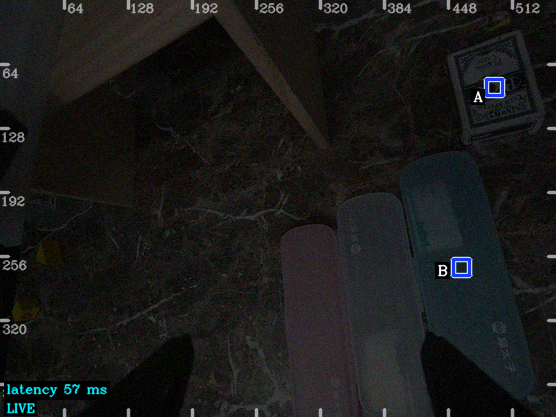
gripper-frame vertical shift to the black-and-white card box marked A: Up: 8.4 centimetres.
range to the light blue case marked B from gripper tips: 20.5 centimetres.
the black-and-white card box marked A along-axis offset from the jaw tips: 20.5 centimetres.
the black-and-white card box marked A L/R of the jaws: Right.
